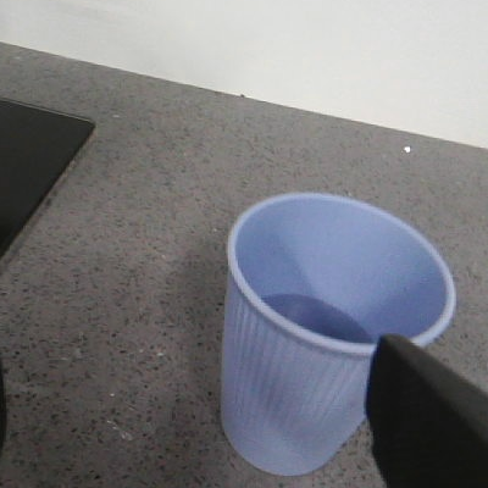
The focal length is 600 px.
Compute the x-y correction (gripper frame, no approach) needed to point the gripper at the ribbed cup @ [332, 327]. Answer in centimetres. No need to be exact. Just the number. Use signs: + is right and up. (6, -7)
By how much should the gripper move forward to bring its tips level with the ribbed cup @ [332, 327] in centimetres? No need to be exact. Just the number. 13
